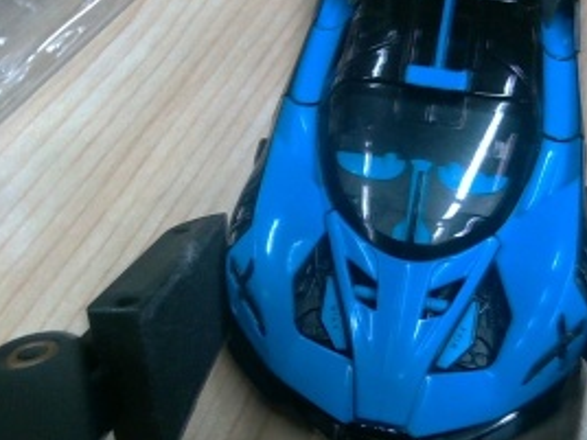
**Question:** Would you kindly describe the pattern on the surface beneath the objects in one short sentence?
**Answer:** The surface has a pale wood-grain pattern with streaky lines.

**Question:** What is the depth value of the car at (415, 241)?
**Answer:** 0.076 m

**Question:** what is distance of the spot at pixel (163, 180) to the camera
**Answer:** 0.126 m

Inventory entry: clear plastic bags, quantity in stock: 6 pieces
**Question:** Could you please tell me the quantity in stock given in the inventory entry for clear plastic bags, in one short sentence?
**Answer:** The inventory entry lists 6 pieces in stock.

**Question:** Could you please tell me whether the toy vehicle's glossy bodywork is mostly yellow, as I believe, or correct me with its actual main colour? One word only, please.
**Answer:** Blue

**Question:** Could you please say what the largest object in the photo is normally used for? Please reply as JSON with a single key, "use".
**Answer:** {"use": "playing with or displaying as a toy"}

